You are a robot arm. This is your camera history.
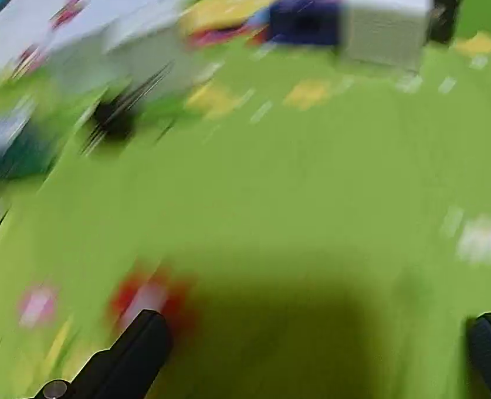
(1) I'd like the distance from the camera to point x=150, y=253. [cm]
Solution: 13.8 cm
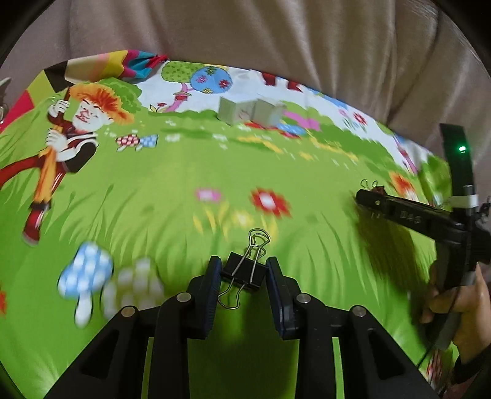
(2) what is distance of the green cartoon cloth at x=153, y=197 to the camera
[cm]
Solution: 15.8 cm
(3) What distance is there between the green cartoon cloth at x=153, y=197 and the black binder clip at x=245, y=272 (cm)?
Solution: 10.5 cm
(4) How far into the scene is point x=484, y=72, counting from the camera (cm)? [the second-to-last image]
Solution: 16.5 cm
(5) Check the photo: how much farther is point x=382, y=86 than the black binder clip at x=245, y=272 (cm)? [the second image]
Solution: 18.9 cm
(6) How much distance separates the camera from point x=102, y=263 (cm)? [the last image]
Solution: 11.0 cm
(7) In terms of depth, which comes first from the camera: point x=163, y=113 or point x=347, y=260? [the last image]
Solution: point x=347, y=260
